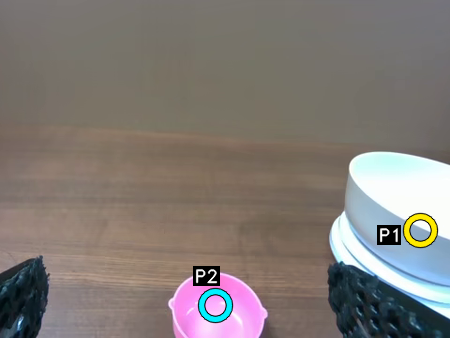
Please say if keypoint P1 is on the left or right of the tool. right
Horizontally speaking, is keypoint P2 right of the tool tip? yes
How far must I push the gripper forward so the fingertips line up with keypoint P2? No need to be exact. approx. 121mm
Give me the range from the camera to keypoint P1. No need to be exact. approx. 243mm
